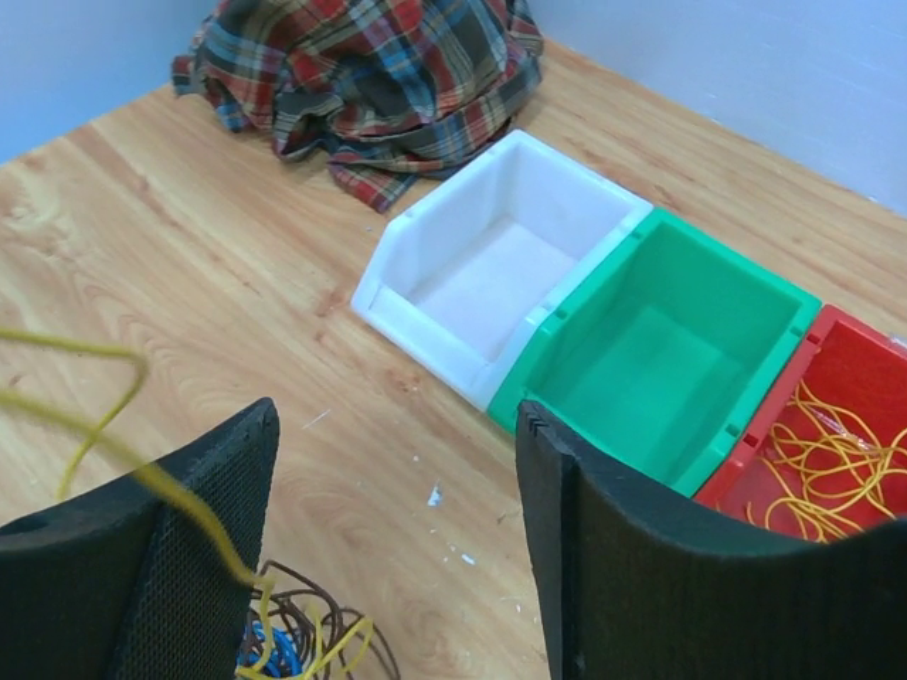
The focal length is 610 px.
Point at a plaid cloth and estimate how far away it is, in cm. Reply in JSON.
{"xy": [391, 84], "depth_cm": 52.4}
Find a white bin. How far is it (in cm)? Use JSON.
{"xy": [488, 251], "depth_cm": 49.2}
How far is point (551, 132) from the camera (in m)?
0.584
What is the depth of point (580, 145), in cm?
57.5
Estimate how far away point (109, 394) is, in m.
0.411
